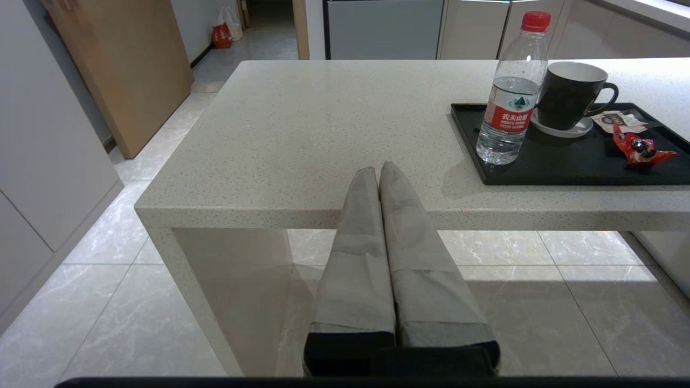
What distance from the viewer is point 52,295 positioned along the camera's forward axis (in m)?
1.403

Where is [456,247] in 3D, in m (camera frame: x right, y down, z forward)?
(0.480, 0.205, 1.545)

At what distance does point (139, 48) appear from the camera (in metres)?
2.244

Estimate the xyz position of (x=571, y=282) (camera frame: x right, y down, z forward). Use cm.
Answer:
(90.2, 32.9, 141.2)

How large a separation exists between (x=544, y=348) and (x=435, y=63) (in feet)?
3.370

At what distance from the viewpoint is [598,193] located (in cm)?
50.3

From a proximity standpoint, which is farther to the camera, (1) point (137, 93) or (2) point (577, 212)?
(1) point (137, 93)

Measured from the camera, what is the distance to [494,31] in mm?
2007

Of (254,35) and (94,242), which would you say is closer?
(94,242)

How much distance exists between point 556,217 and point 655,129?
1.098ft

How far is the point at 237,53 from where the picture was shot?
390.8 centimetres

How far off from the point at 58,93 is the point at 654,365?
248.6 cm

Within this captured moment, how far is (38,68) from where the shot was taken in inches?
54.77

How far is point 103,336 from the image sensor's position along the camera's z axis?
127.5cm

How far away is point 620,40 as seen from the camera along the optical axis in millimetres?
1620

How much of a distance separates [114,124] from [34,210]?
0.790 m

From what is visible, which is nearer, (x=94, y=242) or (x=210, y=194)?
(x=210, y=194)

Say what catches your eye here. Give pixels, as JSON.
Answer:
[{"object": "water bottle", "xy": [509, 92]}]
